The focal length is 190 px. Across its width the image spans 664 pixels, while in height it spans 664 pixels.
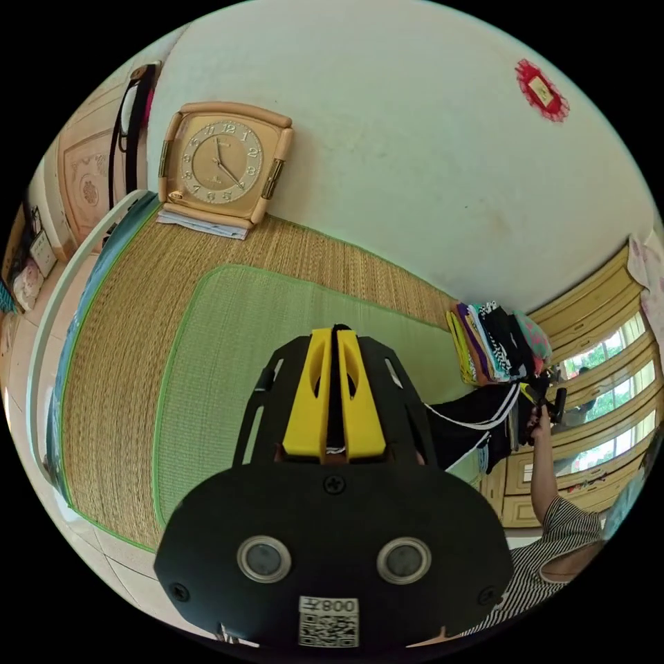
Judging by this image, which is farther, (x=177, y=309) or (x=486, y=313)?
(x=486, y=313)

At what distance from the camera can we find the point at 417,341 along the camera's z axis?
2.506ft

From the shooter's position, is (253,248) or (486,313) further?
(486,313)

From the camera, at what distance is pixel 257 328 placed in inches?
18.83

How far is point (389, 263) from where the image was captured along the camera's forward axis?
34.25 inches

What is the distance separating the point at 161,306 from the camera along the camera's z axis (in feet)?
1.202

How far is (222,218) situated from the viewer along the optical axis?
0.503m

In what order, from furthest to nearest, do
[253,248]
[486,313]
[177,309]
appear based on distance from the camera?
1. [486,313]
2. [253,248]
3. [177,309]

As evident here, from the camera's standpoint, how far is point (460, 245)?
736mm

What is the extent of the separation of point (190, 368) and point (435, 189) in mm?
922

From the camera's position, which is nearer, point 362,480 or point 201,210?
point 362,480

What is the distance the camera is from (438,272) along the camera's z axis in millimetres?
929

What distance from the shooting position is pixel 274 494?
0.044 meters

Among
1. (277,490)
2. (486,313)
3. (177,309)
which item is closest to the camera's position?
(277,490)

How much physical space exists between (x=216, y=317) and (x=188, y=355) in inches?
4.60

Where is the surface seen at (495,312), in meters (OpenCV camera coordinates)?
(0.812, -0.127, 0.773)

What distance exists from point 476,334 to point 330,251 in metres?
0.808

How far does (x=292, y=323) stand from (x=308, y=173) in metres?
0.498

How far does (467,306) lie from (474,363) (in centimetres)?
31.7

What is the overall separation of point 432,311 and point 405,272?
242mm

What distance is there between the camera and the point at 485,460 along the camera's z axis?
25.91 inches

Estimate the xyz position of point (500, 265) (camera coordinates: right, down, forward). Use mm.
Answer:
(933, -409, 804)

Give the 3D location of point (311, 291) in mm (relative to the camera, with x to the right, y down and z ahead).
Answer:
(-71, -147, 597)
